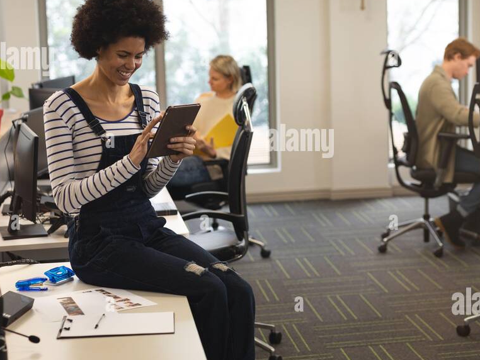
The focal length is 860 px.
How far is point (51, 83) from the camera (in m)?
5.629
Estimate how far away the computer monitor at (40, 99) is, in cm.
509.4
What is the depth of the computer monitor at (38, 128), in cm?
426.2
